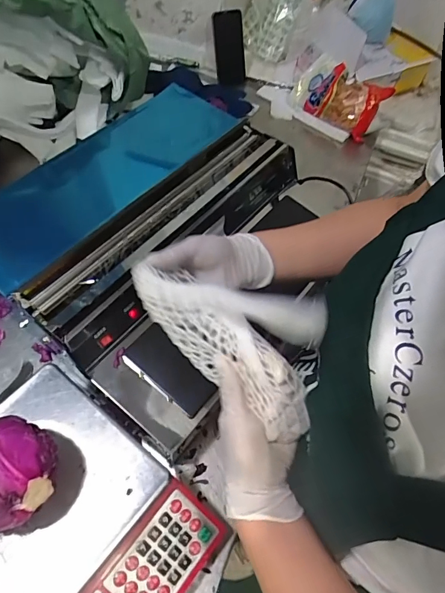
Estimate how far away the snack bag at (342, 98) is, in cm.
96.5
